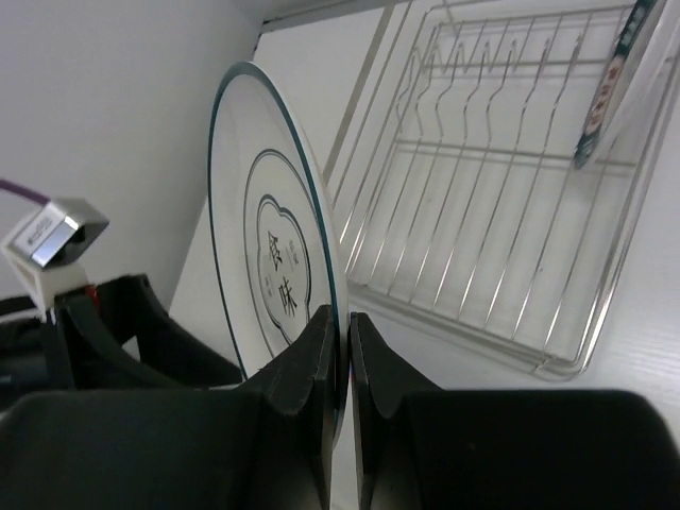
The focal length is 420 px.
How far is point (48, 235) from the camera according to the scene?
0.837 feet

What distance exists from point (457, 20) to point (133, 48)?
1.864ft

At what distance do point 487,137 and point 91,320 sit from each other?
1.454ft

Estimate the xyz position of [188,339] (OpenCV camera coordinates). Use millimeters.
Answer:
(-129, 64, 338)

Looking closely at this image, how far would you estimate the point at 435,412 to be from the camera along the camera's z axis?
0.038 meters

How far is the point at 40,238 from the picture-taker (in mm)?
255

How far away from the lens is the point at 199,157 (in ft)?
2.894

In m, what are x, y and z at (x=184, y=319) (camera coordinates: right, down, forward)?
(-0.285, 0.103, 0.727)

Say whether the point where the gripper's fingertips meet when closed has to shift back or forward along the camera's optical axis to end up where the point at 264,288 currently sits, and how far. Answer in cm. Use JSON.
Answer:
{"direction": "forward", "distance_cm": 7.3}

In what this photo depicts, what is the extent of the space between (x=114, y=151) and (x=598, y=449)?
87.3 centimetres

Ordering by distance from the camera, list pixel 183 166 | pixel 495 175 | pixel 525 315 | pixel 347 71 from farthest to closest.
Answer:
pixel 183 166 → pixel 347 71 → pixel 495 175 → pixel 525 315

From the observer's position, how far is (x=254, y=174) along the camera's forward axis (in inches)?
7.86

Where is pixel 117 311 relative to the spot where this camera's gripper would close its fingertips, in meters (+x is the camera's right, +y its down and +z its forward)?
(-0.172, 0.018, 0.166)

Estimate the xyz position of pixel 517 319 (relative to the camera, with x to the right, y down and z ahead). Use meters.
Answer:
(0.171, 0.059, 0.418)

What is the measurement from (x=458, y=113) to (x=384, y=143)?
0.108m

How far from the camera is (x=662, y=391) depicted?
348mm

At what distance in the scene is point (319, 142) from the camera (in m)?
0.650

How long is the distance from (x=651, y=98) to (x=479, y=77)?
187mm

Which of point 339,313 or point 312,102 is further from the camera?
point 312,102

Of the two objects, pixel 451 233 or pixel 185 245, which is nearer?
pixel 451 233

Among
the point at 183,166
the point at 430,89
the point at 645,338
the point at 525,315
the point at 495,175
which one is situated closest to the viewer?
the point at 645,338

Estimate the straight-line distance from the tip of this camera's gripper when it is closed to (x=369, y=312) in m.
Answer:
0.381

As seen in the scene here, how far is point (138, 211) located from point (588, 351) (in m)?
0.779

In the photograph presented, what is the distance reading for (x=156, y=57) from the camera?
778 millimetres

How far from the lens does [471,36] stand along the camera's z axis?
542 mm

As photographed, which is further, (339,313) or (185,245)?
(185,245)

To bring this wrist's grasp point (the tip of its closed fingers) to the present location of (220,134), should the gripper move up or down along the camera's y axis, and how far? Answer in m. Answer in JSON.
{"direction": "up", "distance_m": 0.086}
